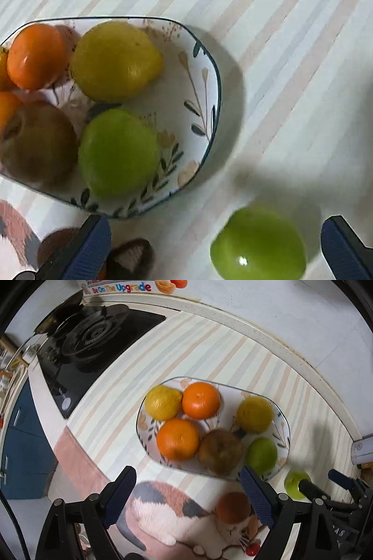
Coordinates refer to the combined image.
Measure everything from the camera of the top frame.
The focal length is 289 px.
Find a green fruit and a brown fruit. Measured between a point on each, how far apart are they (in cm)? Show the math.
Green fruit: at (118, 151), depth ≈ 17.1 cm
Brown fruit: at (36, 142), depth ≈ 17.4 cm
Gap across the image ≈ 6.4 cm
Depth gap = 17.4 - 17.1 = 0.3 cm
Total distance = √(gap across the image² + depth gap²) = √(6.4² + 0.3²) = 6.4 cm
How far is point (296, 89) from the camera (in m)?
0.217
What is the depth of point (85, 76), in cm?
18.1
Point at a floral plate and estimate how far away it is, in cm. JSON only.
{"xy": [203, 106], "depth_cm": 20.4}
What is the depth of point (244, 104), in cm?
22.1
